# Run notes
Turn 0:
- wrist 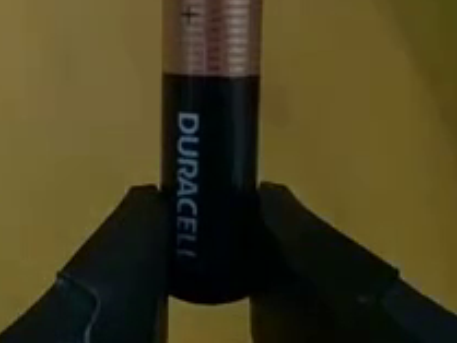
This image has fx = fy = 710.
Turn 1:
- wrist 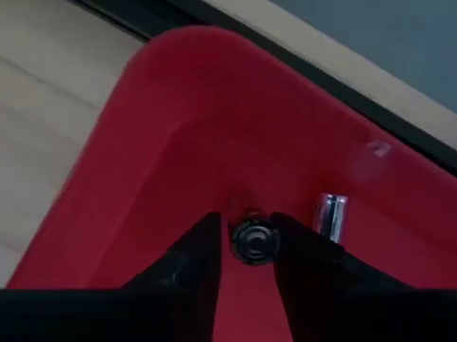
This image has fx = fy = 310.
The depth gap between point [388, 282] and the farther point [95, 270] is 72 millimetres.
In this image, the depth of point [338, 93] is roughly 125 millimetres.
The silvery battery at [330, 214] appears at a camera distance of 135 millimetres.
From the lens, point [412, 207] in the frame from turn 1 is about 138 millimetres away.
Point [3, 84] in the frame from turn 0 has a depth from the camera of 133 millimetres.
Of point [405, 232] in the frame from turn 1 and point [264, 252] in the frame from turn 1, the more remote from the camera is point [405, 232] in the frame from turn 1.
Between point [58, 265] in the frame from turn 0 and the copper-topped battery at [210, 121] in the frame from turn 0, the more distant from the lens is point [58, 265] in the frame from turn 0.
